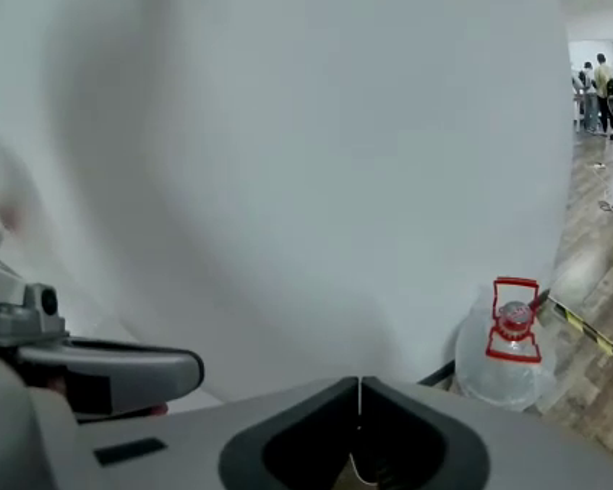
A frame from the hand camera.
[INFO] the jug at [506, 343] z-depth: 293 mm
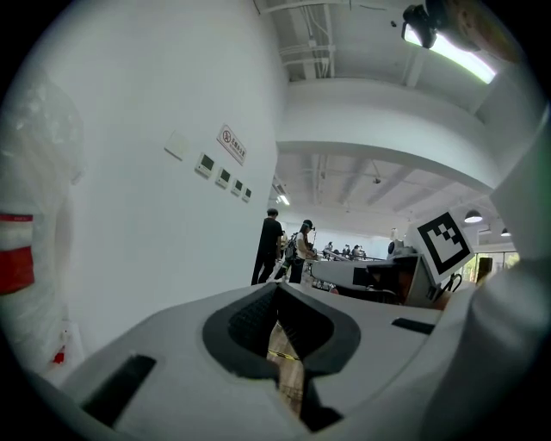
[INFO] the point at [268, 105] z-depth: 974 mm
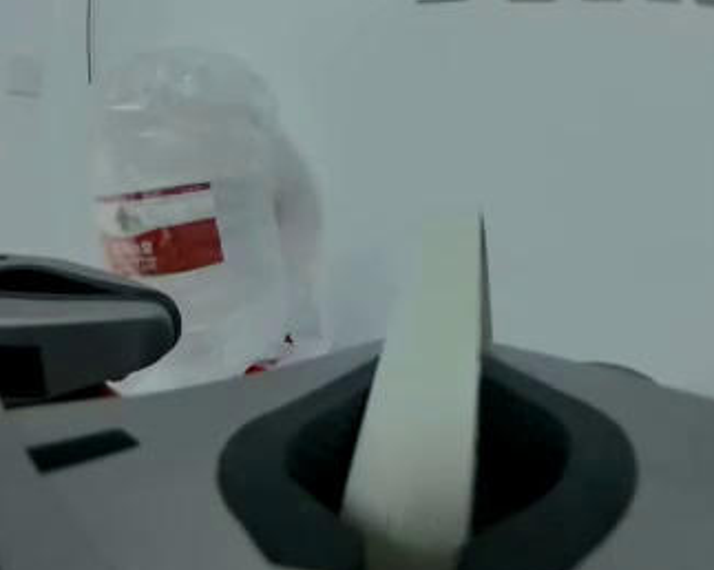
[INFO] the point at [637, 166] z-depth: 424 mm
